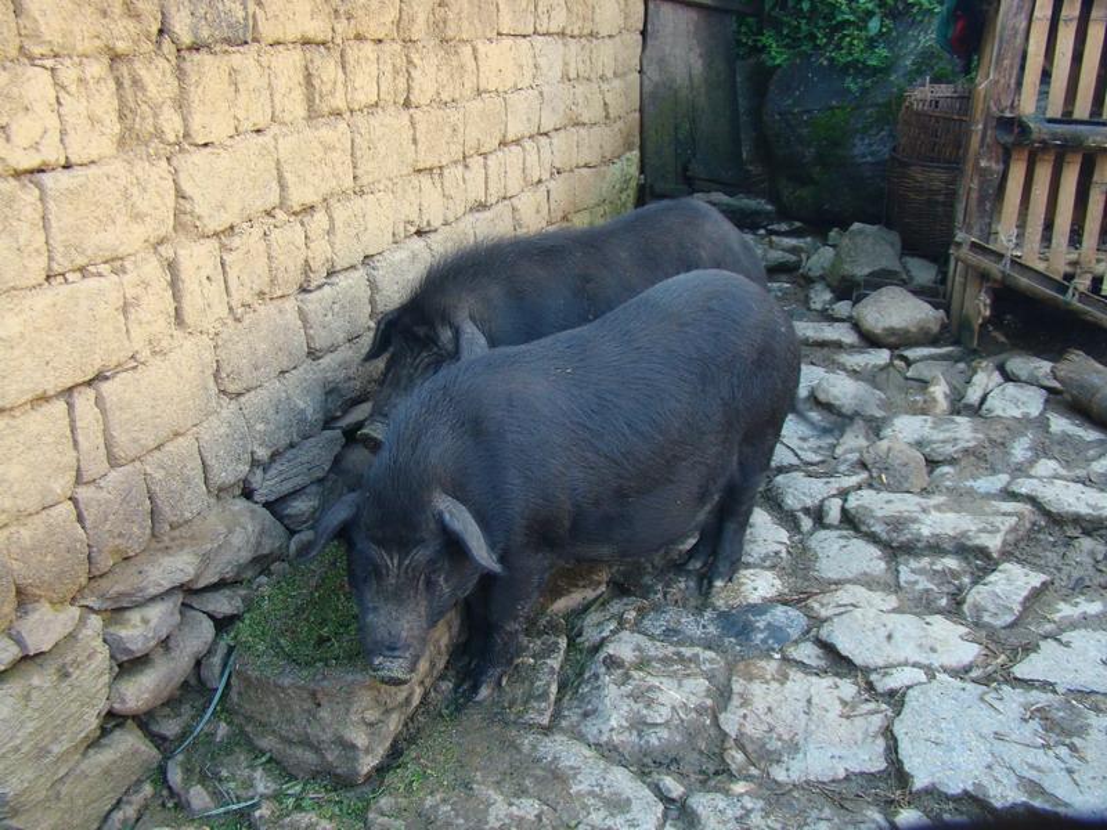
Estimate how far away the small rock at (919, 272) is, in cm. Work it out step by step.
Endpoints: (904, 270), (938, 270)
True size: about 23.7 cm
Apparent size = 938 - 904 = 34 px
Focal length: about 1070 px
Distance = focal length * true size / apparent size = 1070 * 23.7 / 34 = 745.9 cm
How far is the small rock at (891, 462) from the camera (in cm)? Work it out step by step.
Endpoints: (864, 465), (927, 465)
True size: about 29.6 cm
Apparent size = 927 - 864 = 63 px
Distance = focal length * true size / apparent size = 1070 * 29.6 / 63 = 502.7 cm
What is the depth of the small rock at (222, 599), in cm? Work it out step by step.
Endpoints: (184, 603), (253, 591)
True size: about 25.5 cm
Apparent size = sqrt((253 - 184)^2 + (603 - 591)^2) = 70 px
Distance = focal length * true size / apparent size = 1070 * 25.5 / 70 = 389.8 cm
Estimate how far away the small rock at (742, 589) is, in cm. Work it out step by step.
Endpoints: (710, 594), (783, 583)
True size: about 29.7 cm
Apparent size = sqrt((783 - 710)^2 + (594 - 583)^2) = 74 px
Distance = focal length * true size / apparent size = 1070 * 29.7 / 74 = 429.4 cm
